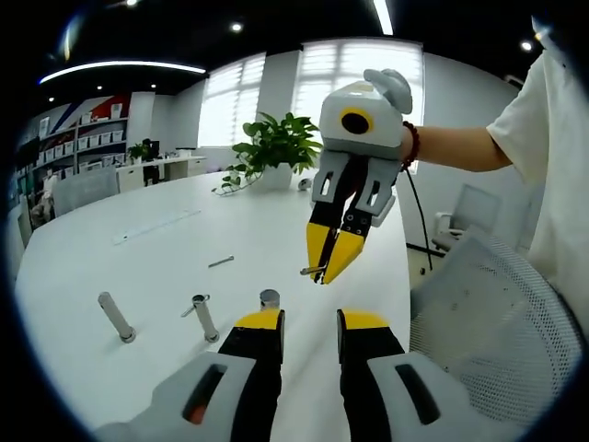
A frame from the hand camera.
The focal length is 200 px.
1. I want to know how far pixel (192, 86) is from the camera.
3.282 m
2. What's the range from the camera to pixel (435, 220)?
1.481 m
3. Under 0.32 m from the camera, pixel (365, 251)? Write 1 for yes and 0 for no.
0
